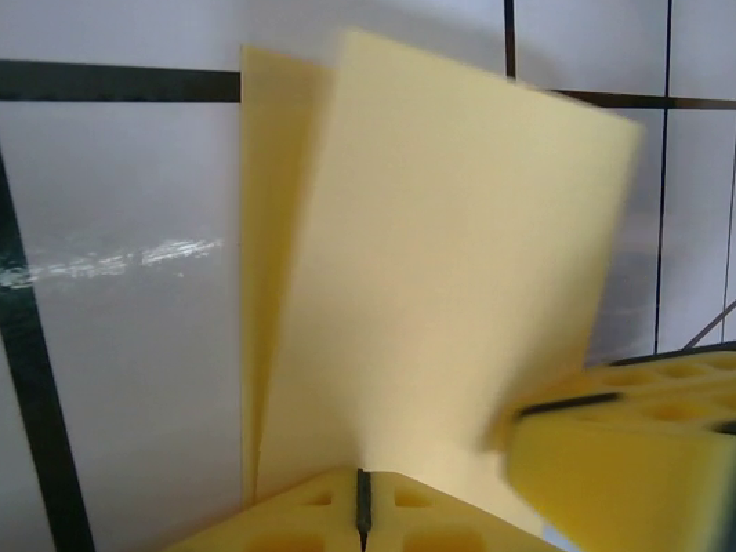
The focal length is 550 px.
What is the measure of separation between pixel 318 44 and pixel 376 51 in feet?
0.036

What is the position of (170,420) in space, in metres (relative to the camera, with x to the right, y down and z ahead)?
(-0.026, 0.019, 0.070)

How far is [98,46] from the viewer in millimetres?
61

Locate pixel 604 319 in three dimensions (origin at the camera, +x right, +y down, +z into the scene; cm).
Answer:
(7.3, 1.3, 16.9)

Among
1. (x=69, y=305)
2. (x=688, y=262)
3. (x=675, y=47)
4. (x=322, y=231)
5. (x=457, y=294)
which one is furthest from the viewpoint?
(x=688, y=262)

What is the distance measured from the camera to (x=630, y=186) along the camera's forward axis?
0.174 meters

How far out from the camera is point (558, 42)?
133 millimetres

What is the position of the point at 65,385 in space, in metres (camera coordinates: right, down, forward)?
(-0.035, 0.013, 0.061)

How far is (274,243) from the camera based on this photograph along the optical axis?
8.0cm

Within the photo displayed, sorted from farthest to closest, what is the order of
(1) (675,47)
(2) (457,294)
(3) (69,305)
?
(1) (675,47)
(2) (457,294)
(3) (69,305)

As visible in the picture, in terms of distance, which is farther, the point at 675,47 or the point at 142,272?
the point at 675,47

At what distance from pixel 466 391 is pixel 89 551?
73 mm

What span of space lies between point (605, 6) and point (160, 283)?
0.141 metres

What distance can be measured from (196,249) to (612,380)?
100mm

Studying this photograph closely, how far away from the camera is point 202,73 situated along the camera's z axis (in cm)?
7.0

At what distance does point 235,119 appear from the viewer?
0.074 metres

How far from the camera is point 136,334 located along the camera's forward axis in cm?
6.6

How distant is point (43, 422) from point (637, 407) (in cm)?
10.1

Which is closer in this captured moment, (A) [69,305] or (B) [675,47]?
(A) [69,305]

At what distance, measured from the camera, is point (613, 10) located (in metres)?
0.154

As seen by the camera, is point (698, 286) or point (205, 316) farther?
point (698, 286)

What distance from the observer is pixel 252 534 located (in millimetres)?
69

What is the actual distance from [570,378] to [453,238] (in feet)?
0.187
